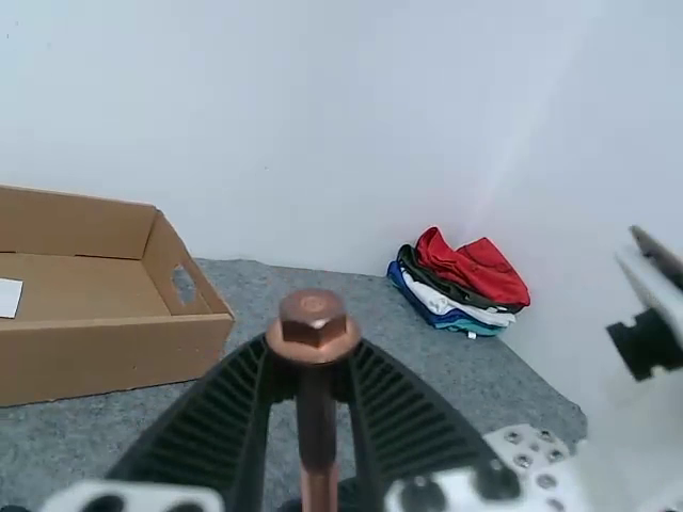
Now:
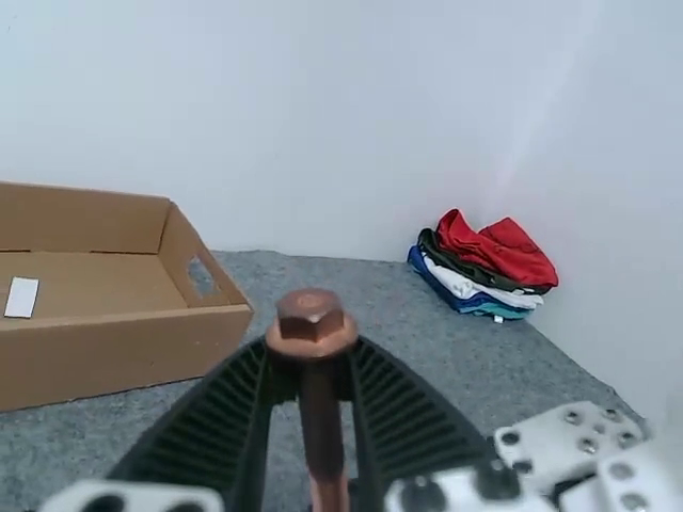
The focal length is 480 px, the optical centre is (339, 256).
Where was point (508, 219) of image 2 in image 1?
[485, 239]
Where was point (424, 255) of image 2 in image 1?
[403, 270]
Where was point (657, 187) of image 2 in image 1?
[625, 215]
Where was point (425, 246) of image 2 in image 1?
[404, 262]
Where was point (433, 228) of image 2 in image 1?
[413, 245]
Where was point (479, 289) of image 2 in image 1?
[454, 306]
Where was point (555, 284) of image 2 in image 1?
[527, 303]
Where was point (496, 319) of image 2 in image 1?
[470, 335]
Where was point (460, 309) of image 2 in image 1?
[435, 325]
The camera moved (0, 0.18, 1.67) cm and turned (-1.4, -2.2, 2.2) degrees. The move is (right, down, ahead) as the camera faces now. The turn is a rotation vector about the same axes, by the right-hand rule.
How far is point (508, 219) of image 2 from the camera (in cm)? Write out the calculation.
Same point in image 1: (485, 239)
Lens distortion: small
With the camera's turn undone = (485, 239) rotated by (1.4, 2.2, -2.2) degrees = (505, 221)
Parallax in x = 505 - 508 = -3 px, too small to triangulate
Depth ≈ 77.9 cm
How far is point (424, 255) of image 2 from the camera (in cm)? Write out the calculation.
Same point in image 1: (403, 270)
Lens distortion: small
With the camera's turn undone = (403, 270) rotated by (1.4, 2.2, -2.2) degrees = (422, 255)
Parallax in x = 422 - 424 = -2 px, too small to triangulate
Depth ≈ 72.5 cm
